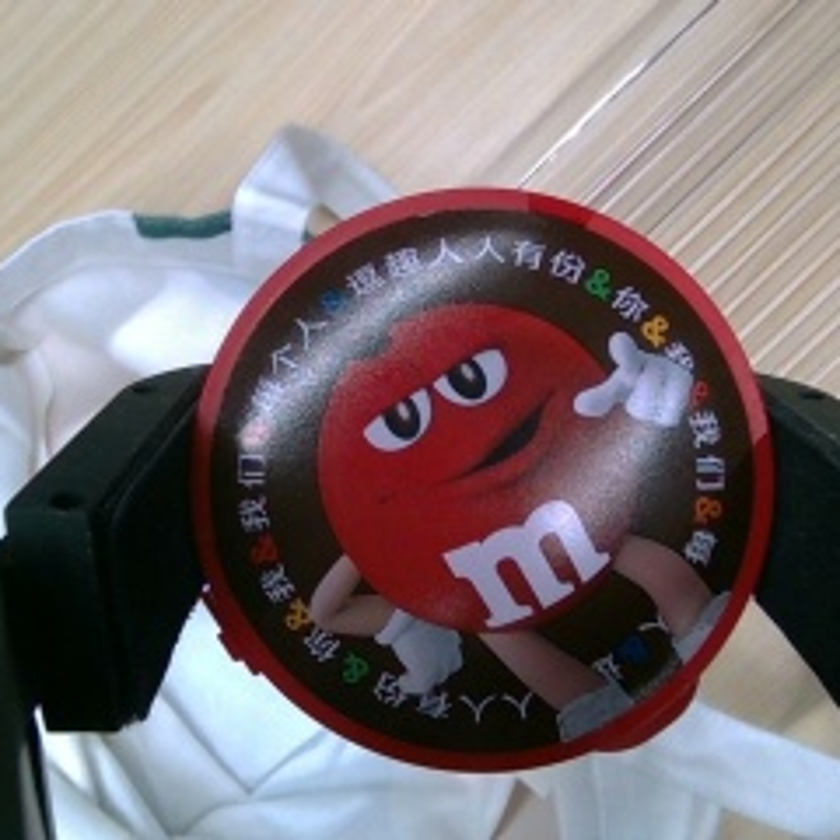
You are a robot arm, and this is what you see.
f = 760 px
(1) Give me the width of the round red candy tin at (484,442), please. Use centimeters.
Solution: 5.8
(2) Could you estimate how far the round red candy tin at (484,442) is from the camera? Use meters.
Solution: 0.073
